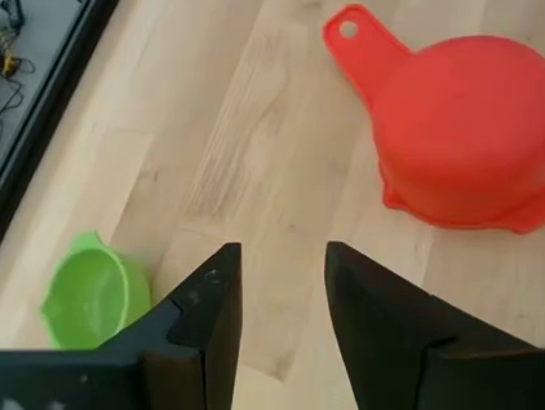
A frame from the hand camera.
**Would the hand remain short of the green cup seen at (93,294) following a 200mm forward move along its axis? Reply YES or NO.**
NO.

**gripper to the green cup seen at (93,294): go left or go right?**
From what I can see, left.

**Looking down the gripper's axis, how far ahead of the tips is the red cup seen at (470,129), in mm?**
About 52mm, forward only.

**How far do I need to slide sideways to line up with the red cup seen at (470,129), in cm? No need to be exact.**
For the red cup seen at (470,129): 7cm right.

